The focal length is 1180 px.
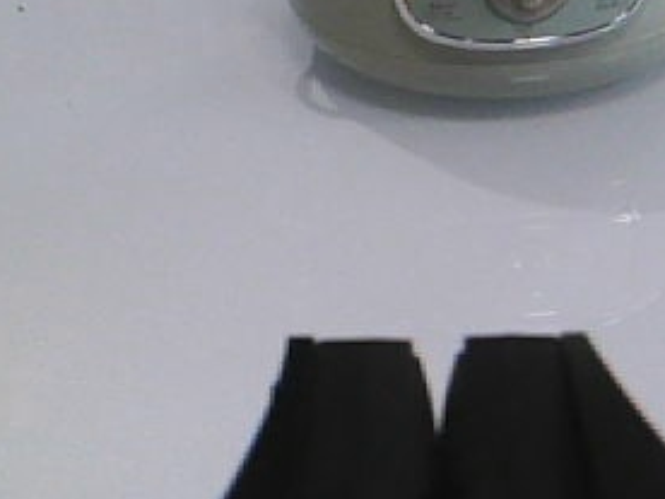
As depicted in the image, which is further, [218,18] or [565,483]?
[218,18]

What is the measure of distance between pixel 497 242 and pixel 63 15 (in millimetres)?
368

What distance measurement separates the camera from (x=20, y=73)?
27.26 inches

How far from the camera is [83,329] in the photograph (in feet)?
1.643

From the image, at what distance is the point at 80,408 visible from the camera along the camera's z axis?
1.518ft

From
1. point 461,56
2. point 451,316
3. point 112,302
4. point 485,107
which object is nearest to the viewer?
point 451,316

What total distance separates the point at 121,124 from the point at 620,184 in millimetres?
264

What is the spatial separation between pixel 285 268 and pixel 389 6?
141 millimetres

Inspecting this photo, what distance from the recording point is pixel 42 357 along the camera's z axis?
0.488m

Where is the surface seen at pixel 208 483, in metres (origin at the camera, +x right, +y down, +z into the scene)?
(-0.042, 0.079, 0.427)

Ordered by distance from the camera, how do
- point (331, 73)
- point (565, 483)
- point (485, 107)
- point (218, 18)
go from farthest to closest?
point (218, 18)
point (331, 73)
point (485, 107)
point (565, 483)

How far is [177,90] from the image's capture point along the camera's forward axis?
0.659 m

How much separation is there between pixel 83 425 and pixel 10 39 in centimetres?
35.0

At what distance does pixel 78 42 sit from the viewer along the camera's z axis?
718 mm

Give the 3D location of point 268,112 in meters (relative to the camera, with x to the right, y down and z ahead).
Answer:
(-0.034, -0.073, 0.629)

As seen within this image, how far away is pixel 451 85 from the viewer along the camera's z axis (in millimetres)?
579

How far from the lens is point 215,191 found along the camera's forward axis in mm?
572

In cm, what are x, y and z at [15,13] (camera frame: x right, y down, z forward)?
(-20.1, -15.0, 76.2)

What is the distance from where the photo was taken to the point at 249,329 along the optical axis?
48.8 cm

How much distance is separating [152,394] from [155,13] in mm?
347

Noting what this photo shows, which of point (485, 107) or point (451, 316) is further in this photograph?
point (485, 107)

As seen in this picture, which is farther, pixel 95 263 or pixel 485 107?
pixel 485 107

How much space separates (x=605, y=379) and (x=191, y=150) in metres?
0.512
